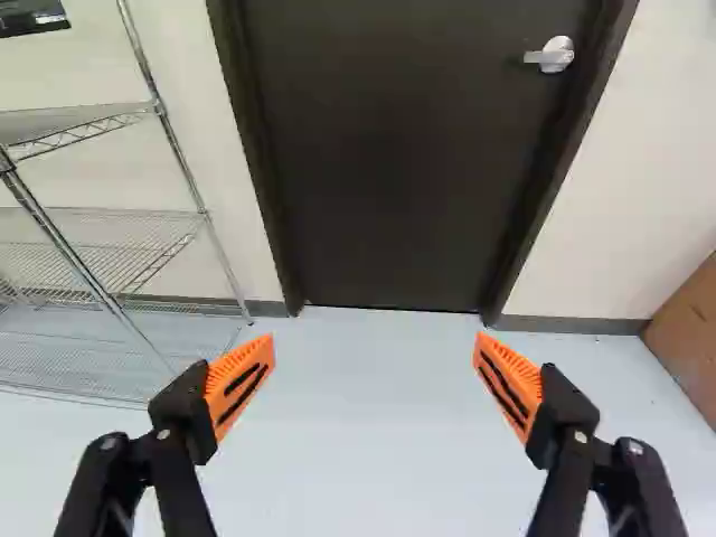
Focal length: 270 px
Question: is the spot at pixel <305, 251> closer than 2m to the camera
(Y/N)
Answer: Y.

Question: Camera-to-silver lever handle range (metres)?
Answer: 0.666m.

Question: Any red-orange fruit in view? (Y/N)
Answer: N.

